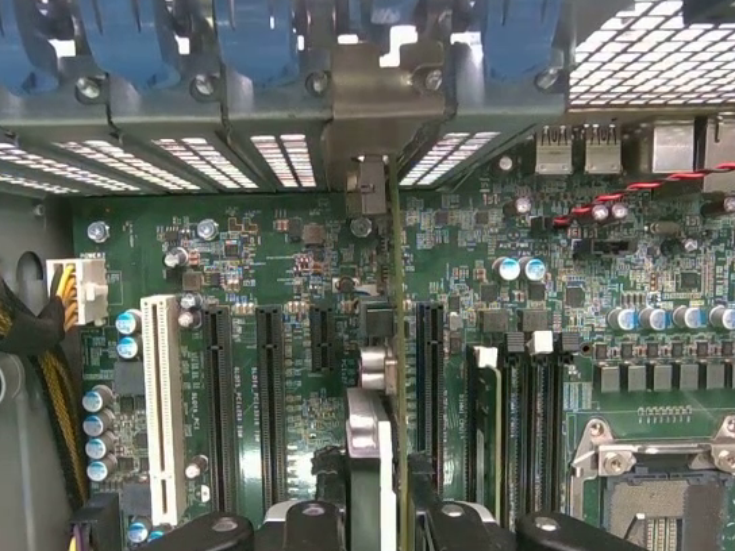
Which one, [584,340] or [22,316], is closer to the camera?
[22,316]

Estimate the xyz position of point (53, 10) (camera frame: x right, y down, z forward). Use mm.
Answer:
(-52, -44, 86)

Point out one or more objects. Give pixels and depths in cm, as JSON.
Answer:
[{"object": "green motherboard", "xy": [265, 277], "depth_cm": 20.3}, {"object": "gpu", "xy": [370, 442], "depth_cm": 12.7}, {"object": "CPU socket", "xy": [664, 486], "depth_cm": 21.4}]

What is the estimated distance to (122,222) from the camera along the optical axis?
0.199 metres

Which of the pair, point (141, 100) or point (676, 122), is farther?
point (676, 122)

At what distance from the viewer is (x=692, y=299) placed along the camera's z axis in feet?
0.701

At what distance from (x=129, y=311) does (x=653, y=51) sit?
0.598 feet

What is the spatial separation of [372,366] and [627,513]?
0.142 meters

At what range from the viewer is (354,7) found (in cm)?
9.0

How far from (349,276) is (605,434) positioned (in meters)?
0.121

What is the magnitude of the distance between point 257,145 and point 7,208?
0.108 metres

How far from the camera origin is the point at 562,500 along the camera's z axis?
0.212m

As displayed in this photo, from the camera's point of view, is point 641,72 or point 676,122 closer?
point 641,72

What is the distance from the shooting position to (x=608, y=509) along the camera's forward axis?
0.213 meters

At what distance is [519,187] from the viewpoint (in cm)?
20.7

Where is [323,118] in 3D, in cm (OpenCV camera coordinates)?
(-0.8, -2.9, 9.7)

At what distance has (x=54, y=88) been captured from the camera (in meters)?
0.091

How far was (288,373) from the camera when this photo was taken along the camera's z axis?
8.07 inches
